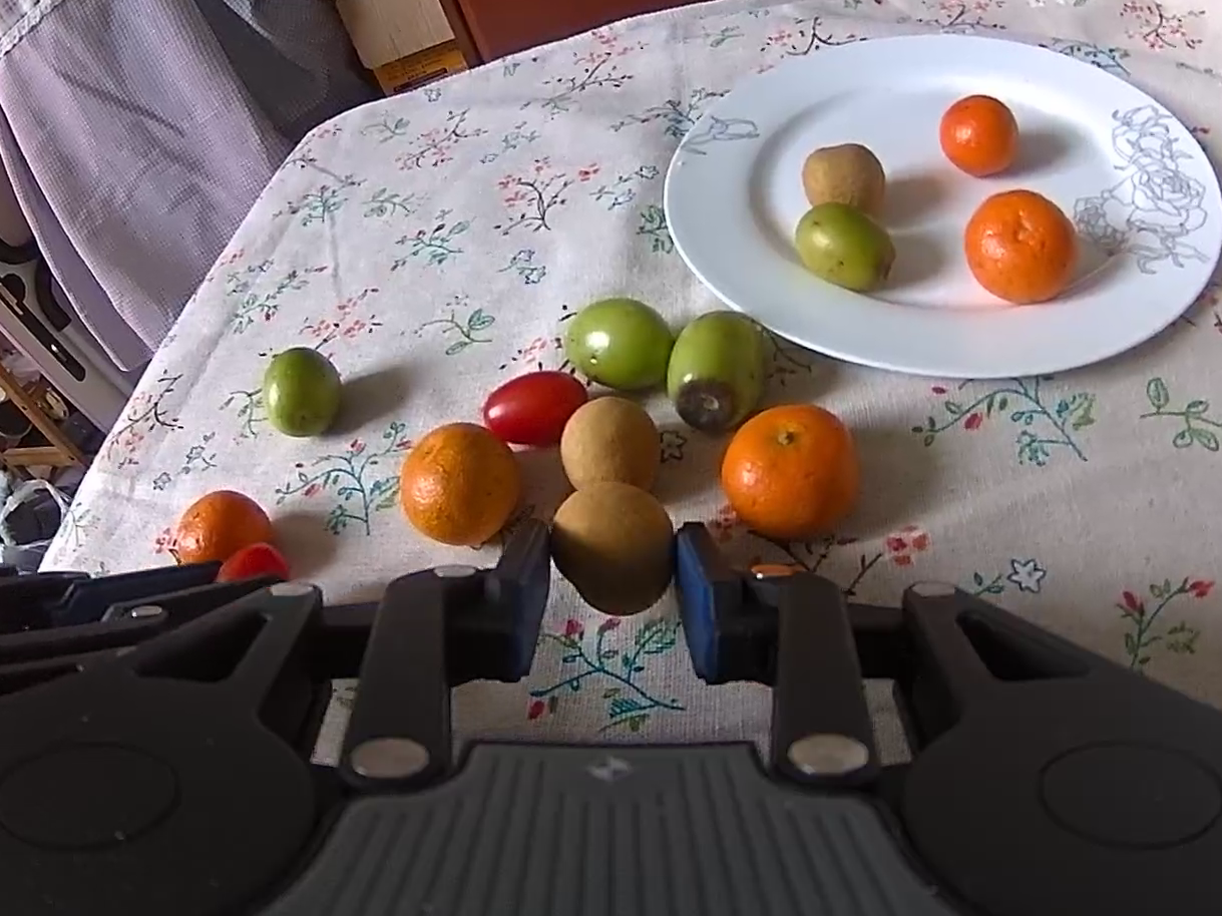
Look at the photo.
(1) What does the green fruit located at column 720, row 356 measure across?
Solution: 2.6 centimetres
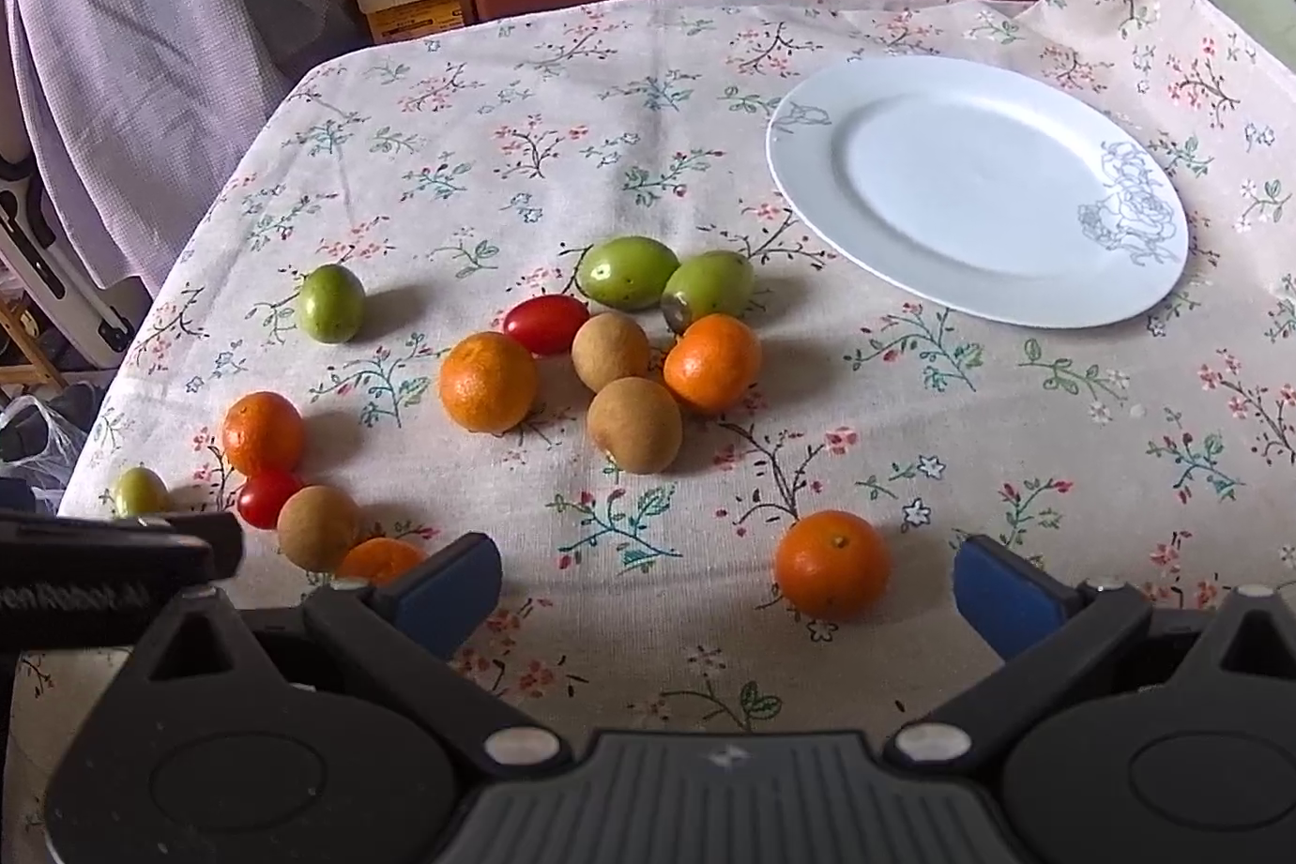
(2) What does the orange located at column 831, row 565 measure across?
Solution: 2.9 centimetres
